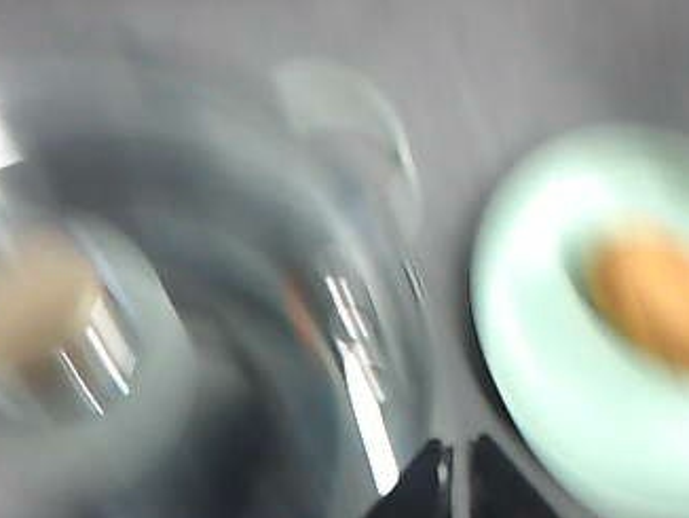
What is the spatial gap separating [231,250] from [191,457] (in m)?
0.09

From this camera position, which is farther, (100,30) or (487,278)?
(100,30)

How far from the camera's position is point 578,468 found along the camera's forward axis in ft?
1.53

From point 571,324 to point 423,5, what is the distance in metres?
0.22

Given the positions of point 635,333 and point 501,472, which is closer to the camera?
point 501,472

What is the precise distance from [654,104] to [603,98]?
33 millimetres

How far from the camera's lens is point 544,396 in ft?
1.59

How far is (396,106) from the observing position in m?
0.56

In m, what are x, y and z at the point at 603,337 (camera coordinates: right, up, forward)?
(0.138, -0.042, 0.502)

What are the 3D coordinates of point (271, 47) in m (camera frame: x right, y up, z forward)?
(-0.042, 0.124, 0.570)

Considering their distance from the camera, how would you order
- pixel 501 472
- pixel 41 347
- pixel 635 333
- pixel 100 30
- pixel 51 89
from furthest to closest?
pixel 100 30 > pixel 635 333 > pixel 51 89 > pixel 41 347 > pixel 501 472

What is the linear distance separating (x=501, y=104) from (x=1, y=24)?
0.939ft

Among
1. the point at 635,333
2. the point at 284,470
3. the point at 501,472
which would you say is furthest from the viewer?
the point at 635,333

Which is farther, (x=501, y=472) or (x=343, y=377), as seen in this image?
(x=343, y=377)

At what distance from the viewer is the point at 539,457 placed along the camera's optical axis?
18.41 inches

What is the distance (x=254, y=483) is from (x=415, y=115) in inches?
9.24

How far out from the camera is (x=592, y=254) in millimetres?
514

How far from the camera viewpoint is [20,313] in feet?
0.93

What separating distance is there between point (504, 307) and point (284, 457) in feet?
0.46

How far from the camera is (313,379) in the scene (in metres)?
0.45

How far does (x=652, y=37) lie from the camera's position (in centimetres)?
59.4

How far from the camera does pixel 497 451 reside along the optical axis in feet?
0.40

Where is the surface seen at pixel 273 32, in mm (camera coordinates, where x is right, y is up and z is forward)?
(-41, 134, 575)
